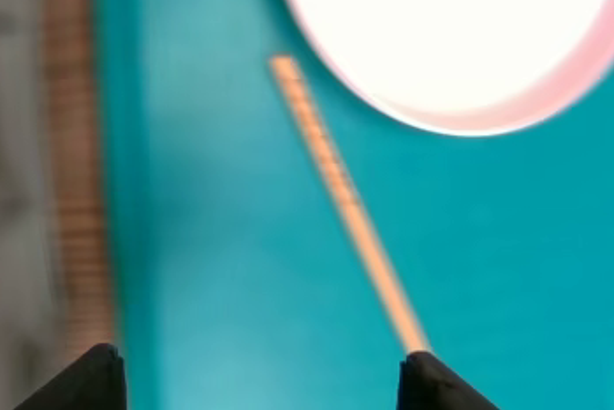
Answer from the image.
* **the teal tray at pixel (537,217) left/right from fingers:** right 0.142 m
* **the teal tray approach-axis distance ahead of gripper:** 0.183 m
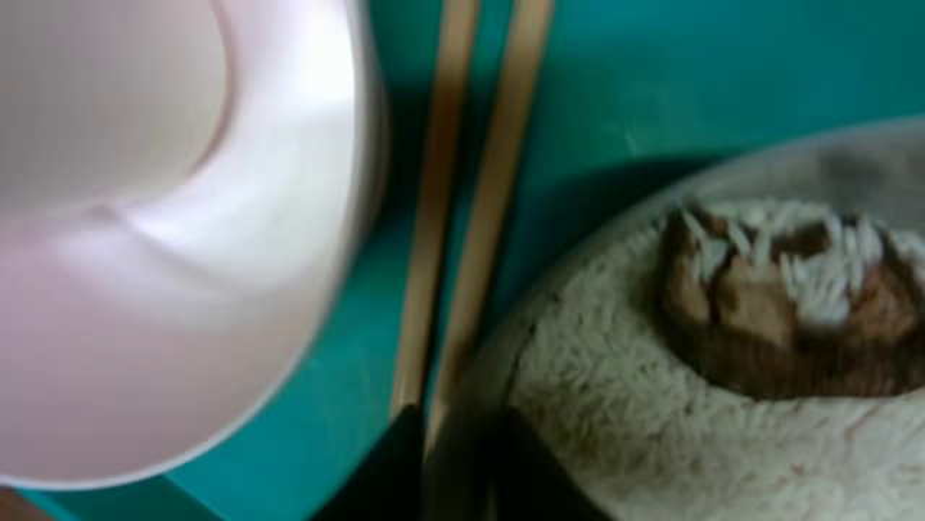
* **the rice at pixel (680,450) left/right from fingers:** right 0.045 m
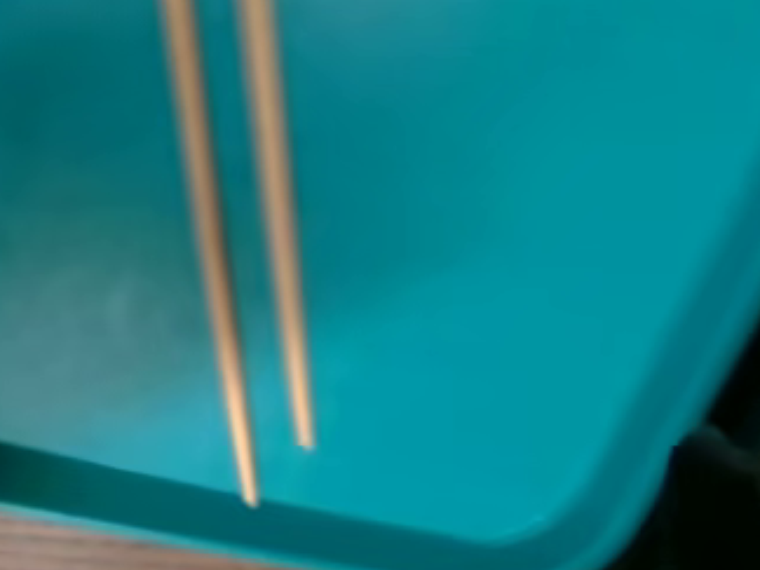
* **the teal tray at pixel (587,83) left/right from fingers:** right 0.089 m
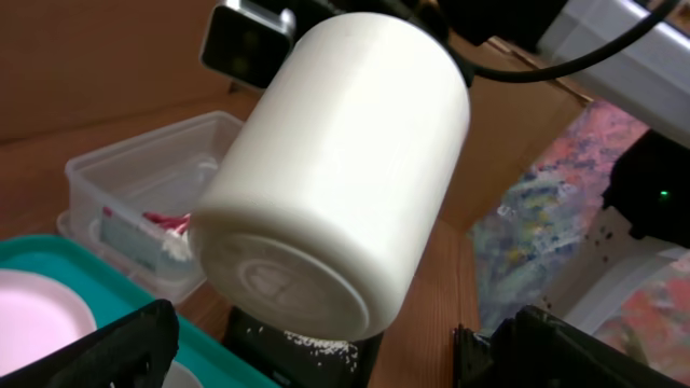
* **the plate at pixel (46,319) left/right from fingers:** left 0.293 m
